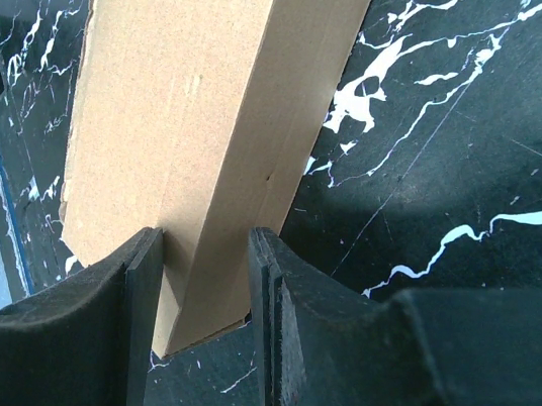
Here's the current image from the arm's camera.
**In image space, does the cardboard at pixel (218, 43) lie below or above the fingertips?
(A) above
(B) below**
A

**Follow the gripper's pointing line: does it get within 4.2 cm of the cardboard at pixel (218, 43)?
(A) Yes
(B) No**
B

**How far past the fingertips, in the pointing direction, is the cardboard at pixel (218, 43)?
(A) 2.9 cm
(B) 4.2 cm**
A

